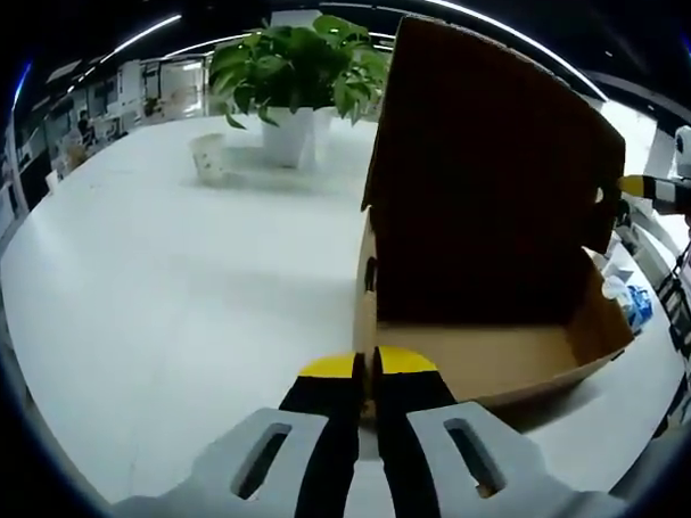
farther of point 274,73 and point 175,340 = Point 274,73
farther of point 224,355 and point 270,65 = Point 270,65
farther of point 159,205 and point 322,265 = Point 159,205
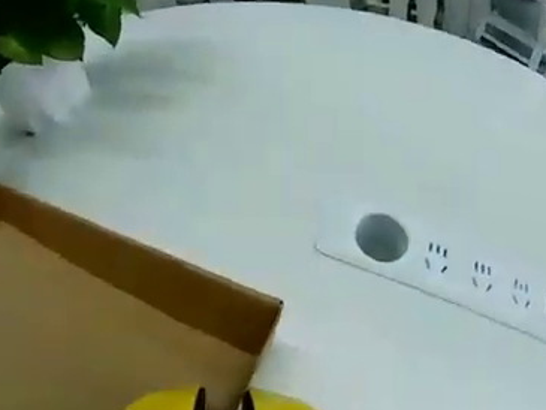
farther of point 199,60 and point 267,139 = Point 199,60
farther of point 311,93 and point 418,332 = Point 311,93
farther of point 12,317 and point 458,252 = Point 458,252
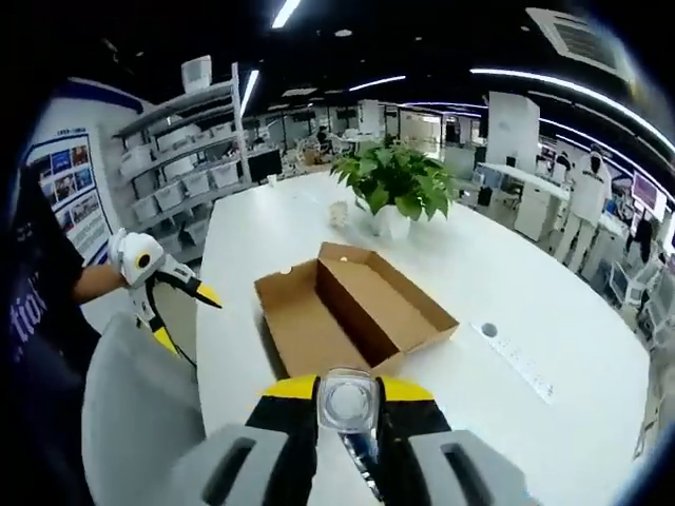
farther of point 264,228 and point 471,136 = Point 471,136
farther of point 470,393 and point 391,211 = Point 391,211
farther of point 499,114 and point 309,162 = Point 309,162
